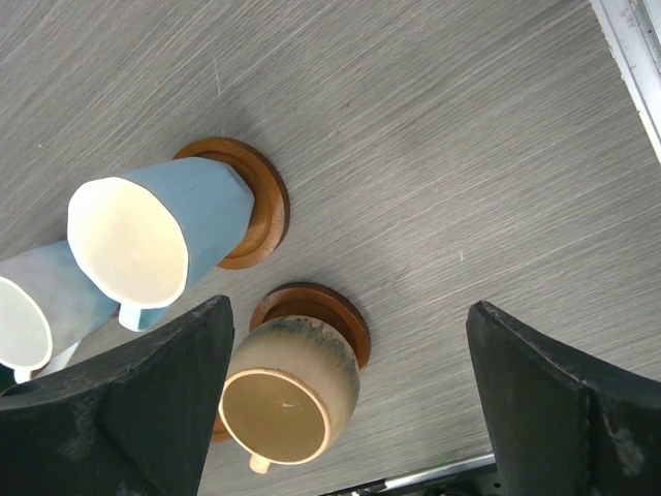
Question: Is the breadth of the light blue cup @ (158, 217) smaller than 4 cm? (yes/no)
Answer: no

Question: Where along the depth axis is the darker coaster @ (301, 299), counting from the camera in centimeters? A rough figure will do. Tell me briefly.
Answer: Estimated at 38 cm.

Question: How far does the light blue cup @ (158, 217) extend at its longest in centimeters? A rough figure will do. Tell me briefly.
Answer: 11 cm, roughly.

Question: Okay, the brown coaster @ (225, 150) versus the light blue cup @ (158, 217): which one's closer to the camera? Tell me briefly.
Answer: Looks like the light blue cup.

